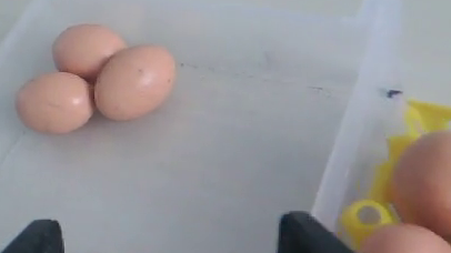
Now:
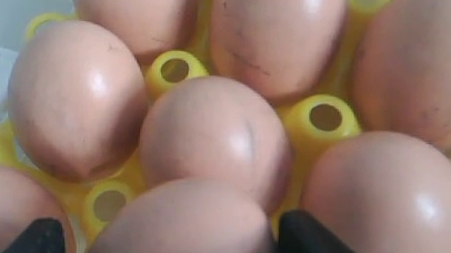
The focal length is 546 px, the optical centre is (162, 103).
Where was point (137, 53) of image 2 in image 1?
out of view
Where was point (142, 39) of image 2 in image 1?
out of view
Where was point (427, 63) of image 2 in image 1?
out of view
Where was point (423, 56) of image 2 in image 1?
out of view
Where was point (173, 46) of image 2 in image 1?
out of view
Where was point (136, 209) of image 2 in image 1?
out of view
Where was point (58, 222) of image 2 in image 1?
on the gripper
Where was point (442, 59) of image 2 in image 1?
out of view
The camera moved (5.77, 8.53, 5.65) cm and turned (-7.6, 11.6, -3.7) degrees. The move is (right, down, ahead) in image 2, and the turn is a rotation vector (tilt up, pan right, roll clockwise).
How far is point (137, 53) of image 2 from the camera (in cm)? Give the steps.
In image 1: out of view, so can't triangulate
Depth by eye ~ 18.0 cm
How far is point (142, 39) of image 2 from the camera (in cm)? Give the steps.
In image 1: out of view, so can't triangulate
Depth by eye ~ 17.6 cm
